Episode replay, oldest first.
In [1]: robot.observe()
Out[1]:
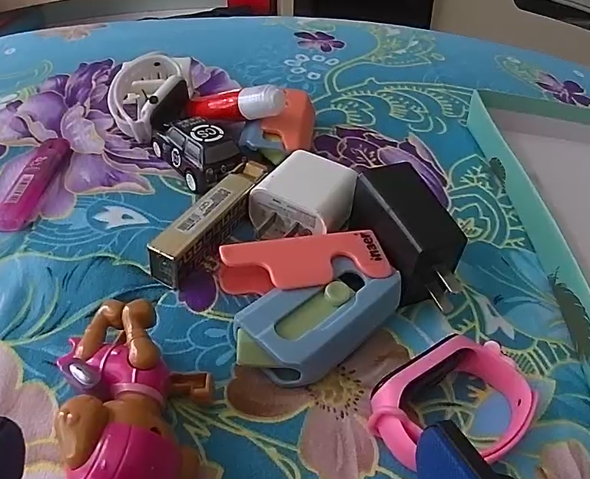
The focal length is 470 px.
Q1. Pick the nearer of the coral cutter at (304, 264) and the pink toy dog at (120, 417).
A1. The pink toy dog

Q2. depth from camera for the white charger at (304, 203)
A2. 21.3 centimeters

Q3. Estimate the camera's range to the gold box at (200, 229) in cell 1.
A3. 20.0 centimeters

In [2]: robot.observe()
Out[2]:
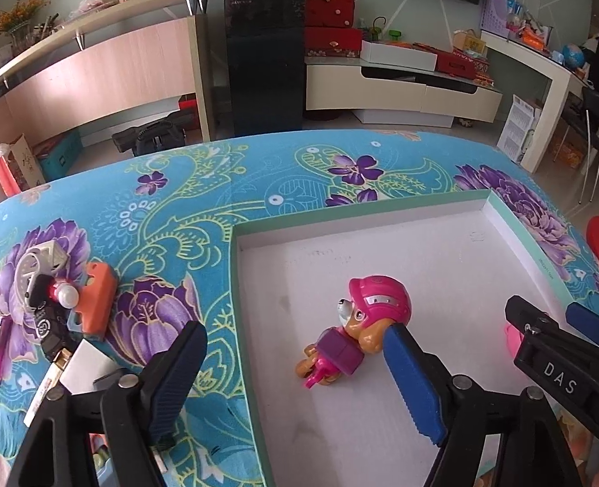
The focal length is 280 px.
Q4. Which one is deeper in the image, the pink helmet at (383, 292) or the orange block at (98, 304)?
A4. The orange block

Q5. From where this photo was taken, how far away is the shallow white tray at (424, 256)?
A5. 23.8 centimeters

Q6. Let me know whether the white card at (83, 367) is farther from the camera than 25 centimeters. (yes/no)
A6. No

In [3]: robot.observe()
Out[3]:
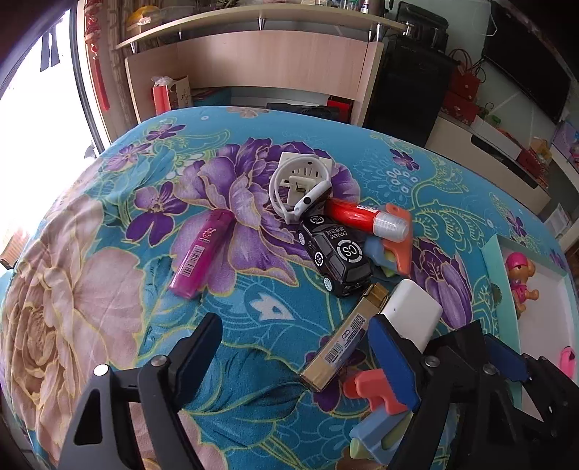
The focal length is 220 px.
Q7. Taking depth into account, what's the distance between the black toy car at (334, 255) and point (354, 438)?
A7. 11.6 centimeters

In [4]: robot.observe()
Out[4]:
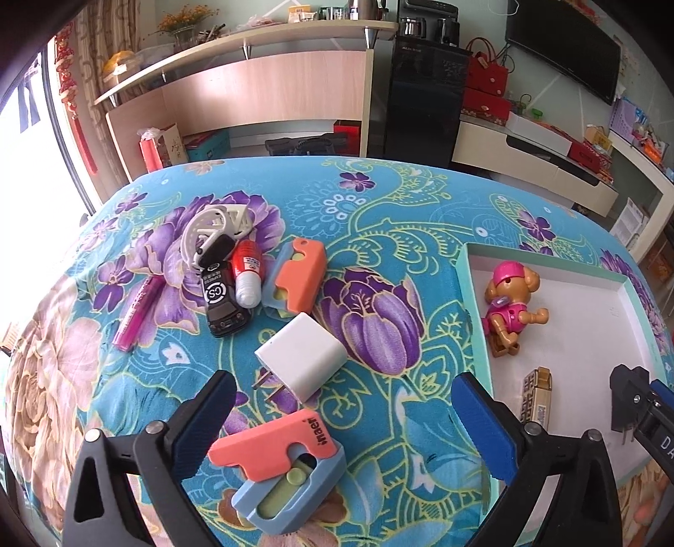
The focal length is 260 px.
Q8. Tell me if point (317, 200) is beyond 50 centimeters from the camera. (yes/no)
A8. No

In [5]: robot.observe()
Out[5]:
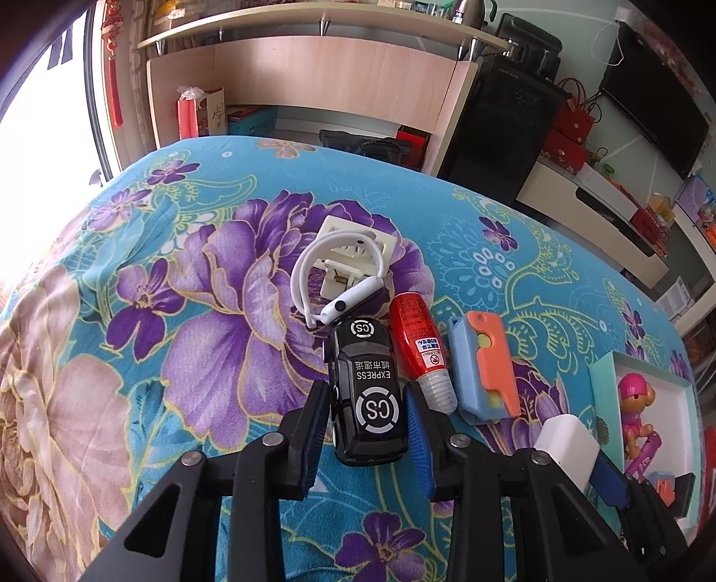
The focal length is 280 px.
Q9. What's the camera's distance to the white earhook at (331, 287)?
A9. 16.7 centimeters

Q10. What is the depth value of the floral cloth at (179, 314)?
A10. 14.3 centimeters

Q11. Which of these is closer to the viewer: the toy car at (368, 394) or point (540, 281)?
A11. The toy car at (368, 394)

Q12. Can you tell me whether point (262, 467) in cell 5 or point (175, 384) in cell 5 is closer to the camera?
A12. Point (262, 467) in cell 5

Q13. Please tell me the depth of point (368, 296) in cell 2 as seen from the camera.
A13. 13.7 centimeters

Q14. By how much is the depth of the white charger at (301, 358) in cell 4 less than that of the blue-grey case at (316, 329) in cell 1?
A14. 2.6 centimeters

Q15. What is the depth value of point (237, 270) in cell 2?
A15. 20.9 centimeters

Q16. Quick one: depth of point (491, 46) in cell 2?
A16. 118.5 centimeters

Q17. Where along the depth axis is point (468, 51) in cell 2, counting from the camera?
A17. 124.6 centimeters

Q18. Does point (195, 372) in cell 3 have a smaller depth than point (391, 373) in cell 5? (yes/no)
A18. Yes

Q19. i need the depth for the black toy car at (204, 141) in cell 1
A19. 23.9 centimeters

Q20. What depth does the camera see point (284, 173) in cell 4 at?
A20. 30.7 centimeters

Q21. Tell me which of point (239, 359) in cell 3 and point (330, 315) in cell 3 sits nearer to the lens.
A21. Point (239, 359) in cell 3

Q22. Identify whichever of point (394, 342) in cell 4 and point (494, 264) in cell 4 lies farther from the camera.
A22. Point (494, 264) in cell 4

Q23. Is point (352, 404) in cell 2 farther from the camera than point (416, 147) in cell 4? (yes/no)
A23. No

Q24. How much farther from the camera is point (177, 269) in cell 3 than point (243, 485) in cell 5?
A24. 8.7 centimeters

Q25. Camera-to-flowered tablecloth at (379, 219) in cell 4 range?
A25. 25.1 centimeters

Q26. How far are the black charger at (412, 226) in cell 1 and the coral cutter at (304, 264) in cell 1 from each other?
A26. 4.7 centimeters

